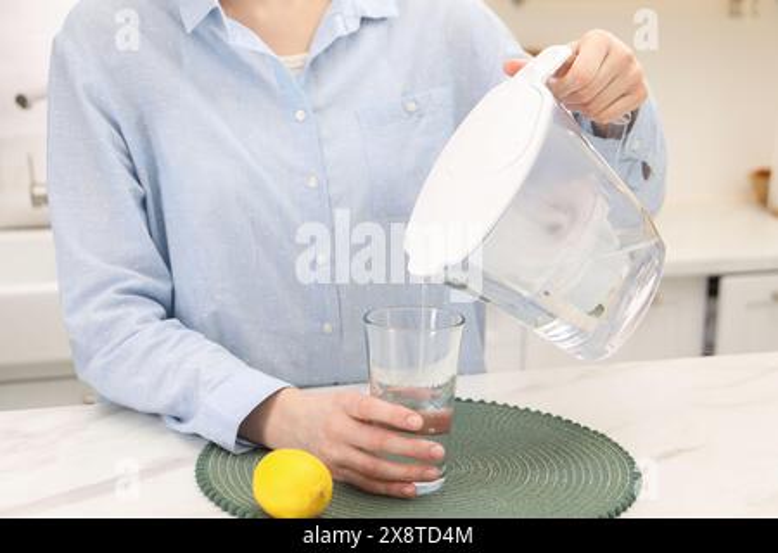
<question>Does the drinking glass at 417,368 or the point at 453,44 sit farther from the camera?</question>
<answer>the point at 453,44</answer>
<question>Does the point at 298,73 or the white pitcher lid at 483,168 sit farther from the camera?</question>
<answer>the point at 298,73</answer>
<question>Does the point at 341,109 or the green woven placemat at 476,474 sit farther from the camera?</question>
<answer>the point at 341,109</answer>
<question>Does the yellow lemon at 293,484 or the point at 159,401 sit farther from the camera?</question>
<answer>the point at 159,401</answer>
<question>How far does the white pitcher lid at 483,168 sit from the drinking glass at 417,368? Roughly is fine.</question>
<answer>18 centimetres</answer>
